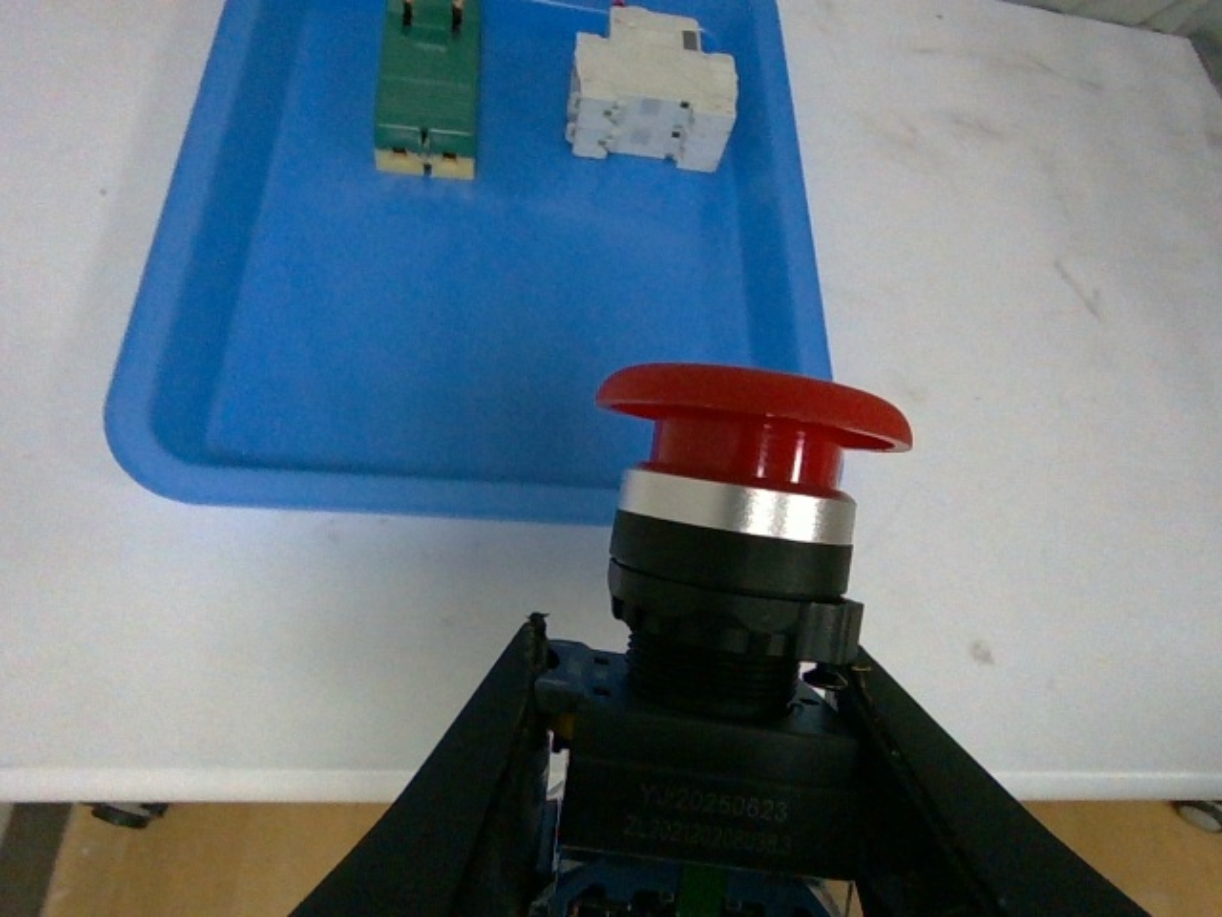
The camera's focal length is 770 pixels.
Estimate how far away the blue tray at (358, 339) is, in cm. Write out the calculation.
Physical span ≈ 25.8 cm
Edge pixels: (149, 261), (812, 261)
Apparent span = 812 − 149 = 663 px
Distance from the camera = focal length × physical span / apparent span = 770 × 25.8 / 663 = 30.0 cm
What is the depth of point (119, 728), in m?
0.238
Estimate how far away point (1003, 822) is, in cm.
6.8
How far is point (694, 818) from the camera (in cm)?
7.6
